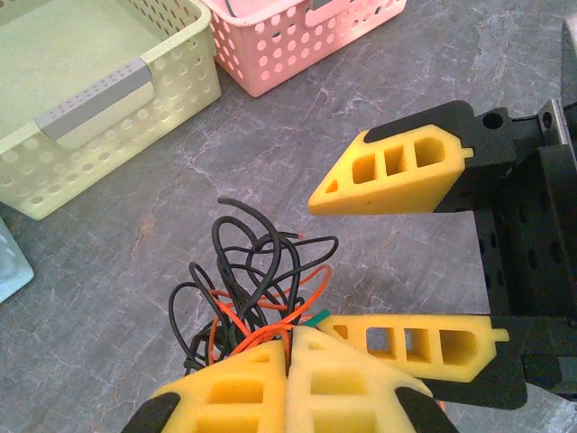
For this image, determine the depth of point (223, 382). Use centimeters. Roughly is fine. Approximately 7 cm.
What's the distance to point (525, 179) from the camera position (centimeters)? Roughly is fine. Approximately 12 cm.
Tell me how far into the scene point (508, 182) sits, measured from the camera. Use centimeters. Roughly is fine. Approximately 13 cm.
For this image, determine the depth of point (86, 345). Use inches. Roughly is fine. Approximately 9 in.
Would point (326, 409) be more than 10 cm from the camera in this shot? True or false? False.
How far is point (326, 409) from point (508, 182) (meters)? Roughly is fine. Approximately 0.12 m.
